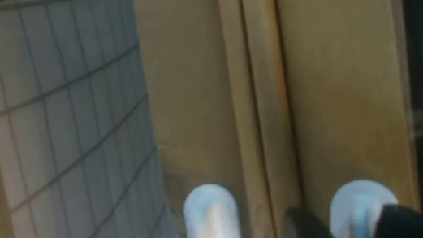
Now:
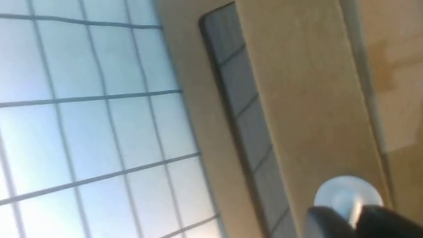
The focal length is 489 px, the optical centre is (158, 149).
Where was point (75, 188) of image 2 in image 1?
out of view
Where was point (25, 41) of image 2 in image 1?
out of view
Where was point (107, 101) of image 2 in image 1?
out of view
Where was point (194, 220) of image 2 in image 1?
out of view
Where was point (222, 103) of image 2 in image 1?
out of view
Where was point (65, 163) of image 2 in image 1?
out of view
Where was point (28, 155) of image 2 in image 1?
out of view
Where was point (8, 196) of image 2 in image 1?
out of view
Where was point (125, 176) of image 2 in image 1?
out of view
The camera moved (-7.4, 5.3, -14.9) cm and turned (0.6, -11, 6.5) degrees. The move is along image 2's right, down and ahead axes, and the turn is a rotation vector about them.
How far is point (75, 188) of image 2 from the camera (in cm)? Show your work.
Same point in image 1: out of view, so can't triangulate
Depth by eye ≈ 28.9 cm
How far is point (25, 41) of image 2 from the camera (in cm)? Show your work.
Same point in image 1: out of view, so can't triangulate
Depth by eye ≈ 28.5 cm
